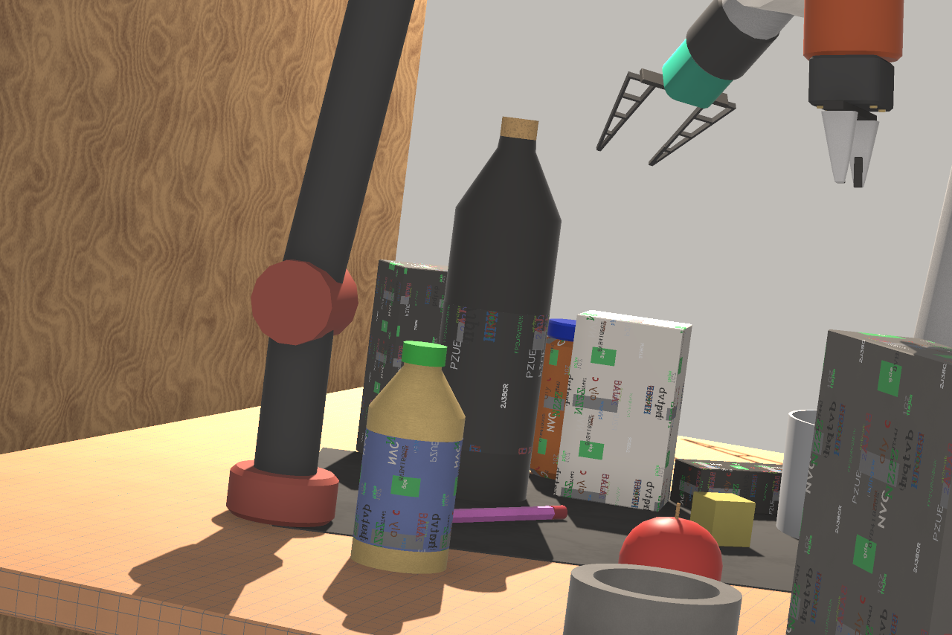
The cube located at 724,517 lies at roughly 1.7 metres from the camera.
In this image, the depth of the pencil located at 509,514 is roughly 1.7 metres.
The depth of the spot at 796,571 is 1.4 metres.
From the viewpoint of this photo, the spot at 840,154 is 1.5 metres away.
